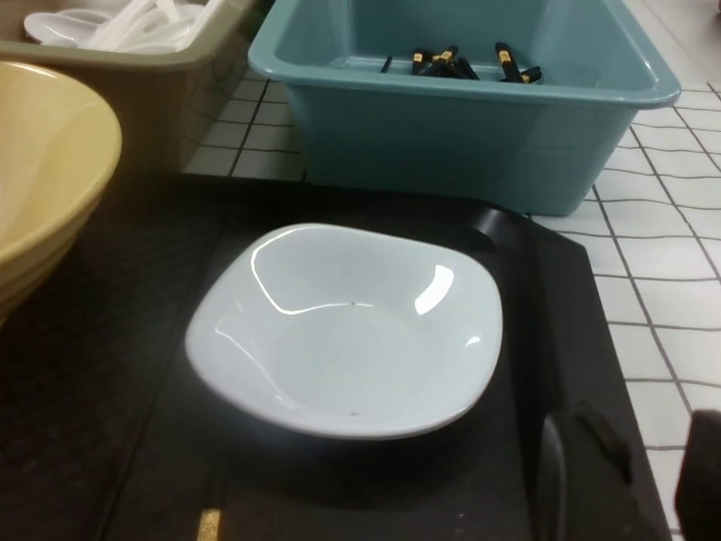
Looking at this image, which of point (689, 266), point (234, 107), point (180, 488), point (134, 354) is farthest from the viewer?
point (234, 107)

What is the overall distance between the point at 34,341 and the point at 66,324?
1.6 centimetres

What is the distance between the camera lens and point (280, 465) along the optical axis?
26.7 centimetres

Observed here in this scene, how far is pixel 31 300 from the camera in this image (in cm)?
34.4

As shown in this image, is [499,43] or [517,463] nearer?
[517,463]

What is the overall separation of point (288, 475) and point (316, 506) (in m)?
0.018

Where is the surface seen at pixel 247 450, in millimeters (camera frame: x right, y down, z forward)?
(-45, 72, 273)

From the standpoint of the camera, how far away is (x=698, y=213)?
0.431 meters

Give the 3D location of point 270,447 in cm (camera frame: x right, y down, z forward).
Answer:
(-3.6, 7.1, 27.4)

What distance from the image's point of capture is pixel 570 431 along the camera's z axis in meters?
0.099

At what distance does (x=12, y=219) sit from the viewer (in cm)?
34.9

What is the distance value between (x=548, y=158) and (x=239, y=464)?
0.240 m

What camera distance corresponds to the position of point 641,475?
257mm

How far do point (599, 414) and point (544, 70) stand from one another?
0.415 metres

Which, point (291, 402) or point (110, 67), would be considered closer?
point (291, 402)

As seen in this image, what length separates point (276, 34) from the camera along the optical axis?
0.403 meters

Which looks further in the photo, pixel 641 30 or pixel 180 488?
pixel 641 30

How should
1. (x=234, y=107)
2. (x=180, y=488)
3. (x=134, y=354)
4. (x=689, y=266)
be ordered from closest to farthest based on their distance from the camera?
(x=180, y=488) → (x=134, y=354) → (x=689, y=266) → (x=234, y=107)

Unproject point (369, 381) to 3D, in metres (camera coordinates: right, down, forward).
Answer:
(0.004, 0.048, 0.297)

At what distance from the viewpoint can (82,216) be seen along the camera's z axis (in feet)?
0.894

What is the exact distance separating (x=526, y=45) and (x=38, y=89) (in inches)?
16.97

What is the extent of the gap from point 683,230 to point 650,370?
0.444ft

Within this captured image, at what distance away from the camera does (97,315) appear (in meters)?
0.336
